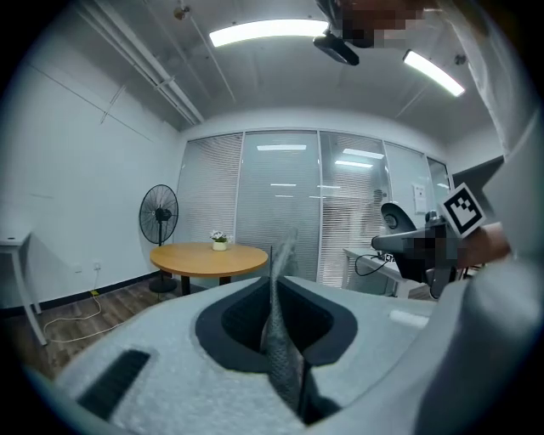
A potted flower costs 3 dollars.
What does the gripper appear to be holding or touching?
A dark grey, fabric-like item

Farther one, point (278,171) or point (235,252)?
point (278,171)

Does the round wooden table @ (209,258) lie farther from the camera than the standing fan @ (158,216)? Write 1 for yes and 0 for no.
0

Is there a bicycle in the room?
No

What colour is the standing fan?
Black

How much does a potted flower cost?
3 dollars

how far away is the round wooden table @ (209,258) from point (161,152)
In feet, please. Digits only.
6.5

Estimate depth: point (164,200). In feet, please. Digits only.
4.7

